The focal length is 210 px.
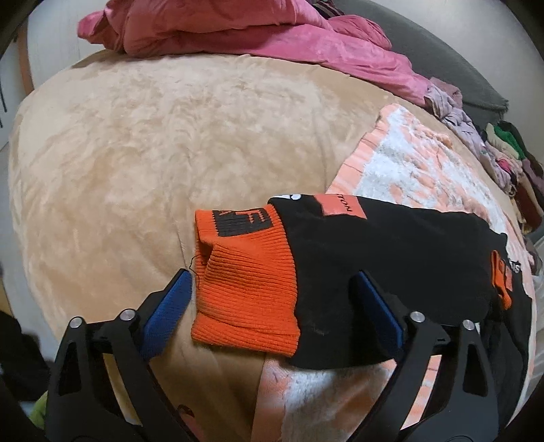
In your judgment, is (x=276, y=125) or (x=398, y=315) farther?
(x=276, y=125)

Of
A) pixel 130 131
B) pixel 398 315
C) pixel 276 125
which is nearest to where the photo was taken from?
pixel 398 315

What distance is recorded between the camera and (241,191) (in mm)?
152

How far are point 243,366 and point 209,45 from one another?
582 millimetres

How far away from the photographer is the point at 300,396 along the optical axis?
0.265 ft

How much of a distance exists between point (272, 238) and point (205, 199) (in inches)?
2.29

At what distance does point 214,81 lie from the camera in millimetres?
263

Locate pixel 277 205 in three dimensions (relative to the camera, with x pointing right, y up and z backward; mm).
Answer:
(3, 7, -129)

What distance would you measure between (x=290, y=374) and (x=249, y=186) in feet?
0.423

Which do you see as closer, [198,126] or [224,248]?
[224,248]

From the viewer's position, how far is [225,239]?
104 millimetres

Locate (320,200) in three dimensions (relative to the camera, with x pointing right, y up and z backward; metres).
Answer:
(0.034, 0.012, -0.145)

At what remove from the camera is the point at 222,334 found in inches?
3.20

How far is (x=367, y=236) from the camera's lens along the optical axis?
135 millimetres

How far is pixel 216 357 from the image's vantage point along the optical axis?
8.7 cm

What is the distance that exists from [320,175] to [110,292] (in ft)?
0.609

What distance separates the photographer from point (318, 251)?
4.60 inches
